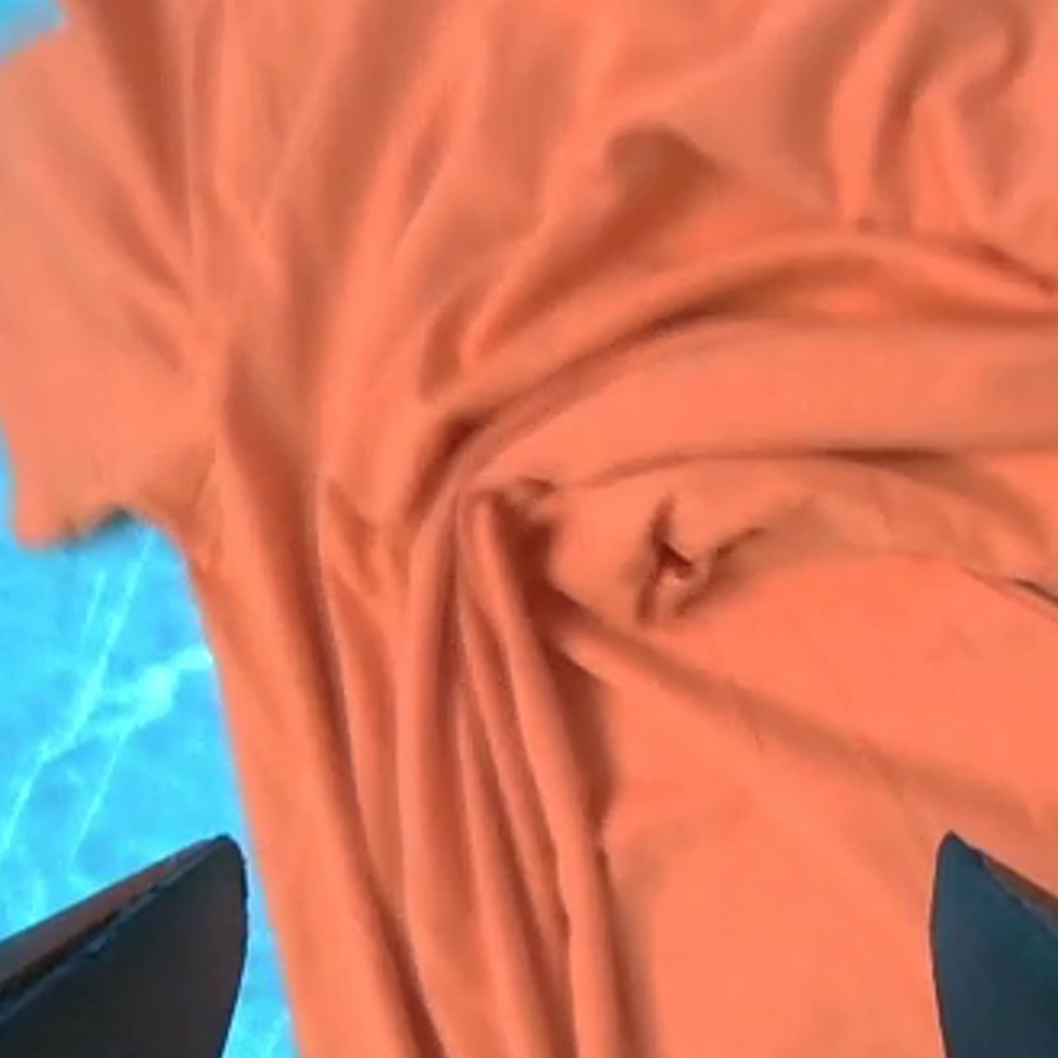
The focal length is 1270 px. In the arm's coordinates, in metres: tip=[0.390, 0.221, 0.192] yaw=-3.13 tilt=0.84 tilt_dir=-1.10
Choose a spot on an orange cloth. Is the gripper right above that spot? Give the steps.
Orange cloth: pixel (741, 422)
Spot straight below the gripper: (939, 696)
Error right in the image: about -0.052 m
Error up in the image: about 0.068 m
Image right, in the arm's axes = (cos(yaw), sin(yaw)) = (cos(-3.13), sin(-3.13)) = (-1.000, -0.012)
Image up, in the arm's axes = (-sin(yaw), cos(yaw)) = (0.012, -1.000)
Move = error right * image right + error up * image up = -0.052 * (-1.000, -0.012) + 0.068 * (0.012, -1.000) = (0.053, -0.067) m
New position = tip + move = (0.390, 0.221) + (0.053, -0.067) = (0.443, 0.154) m
Distance to move = sqrt(0.053^2 + (-0.067)^2) = 0.085 m
Lined up (within 0.02 m)? 0.085 >= 0.02, so no
